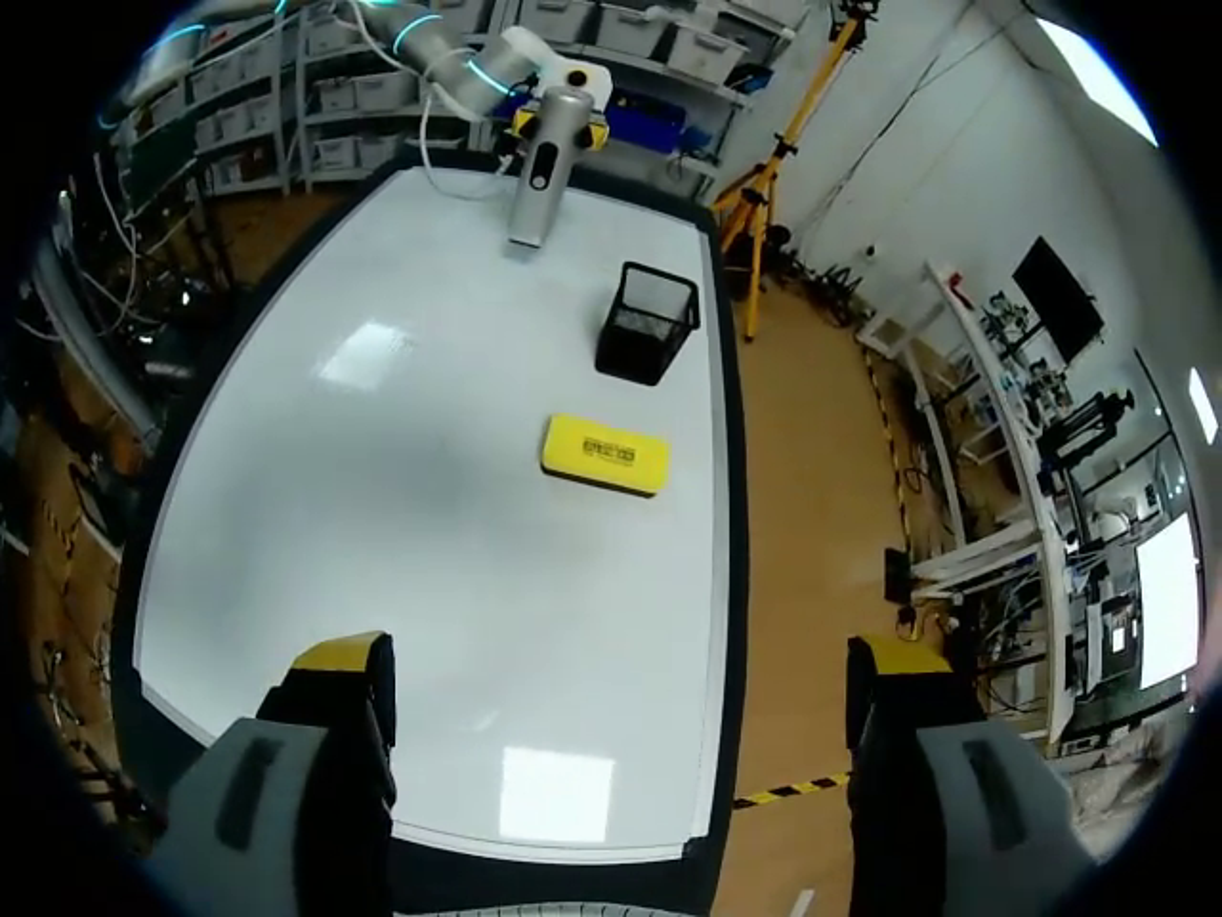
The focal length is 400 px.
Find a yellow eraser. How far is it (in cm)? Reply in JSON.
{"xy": [583, 449], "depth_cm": 34.2}
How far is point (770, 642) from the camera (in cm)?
116.6
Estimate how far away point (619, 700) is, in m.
0.283
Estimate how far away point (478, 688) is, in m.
0.257
